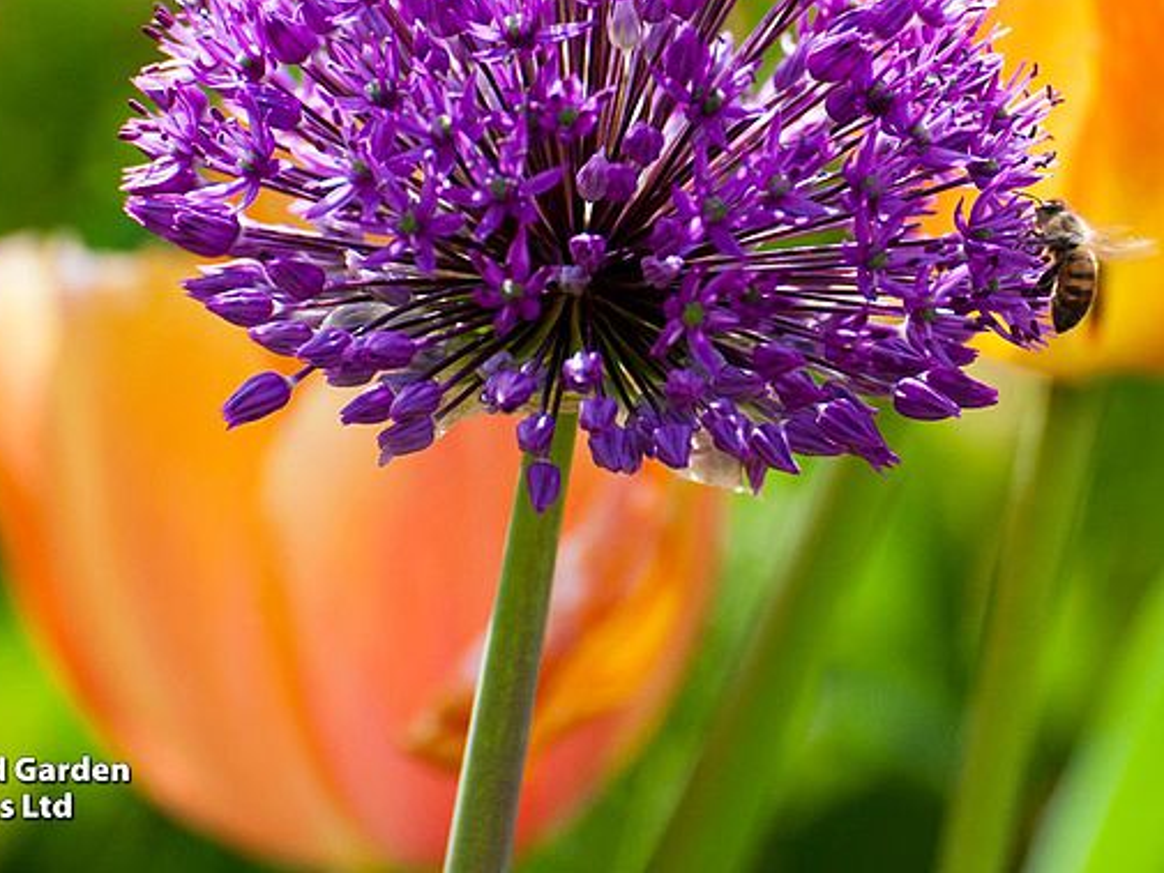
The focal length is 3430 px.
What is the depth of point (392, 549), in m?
0.42
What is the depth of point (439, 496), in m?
0.43
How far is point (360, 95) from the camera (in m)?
0.34
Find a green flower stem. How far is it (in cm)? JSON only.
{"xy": [510, 680], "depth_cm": 31.2}
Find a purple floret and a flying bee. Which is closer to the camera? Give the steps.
Purple floret: at (595, 139), depth ≈ 33.8 cm
Flying bee: at (1077, 261), depth ≈ 37.7 cm
Depths: 33.8 < 37.7
Closer to the camera: purple floret
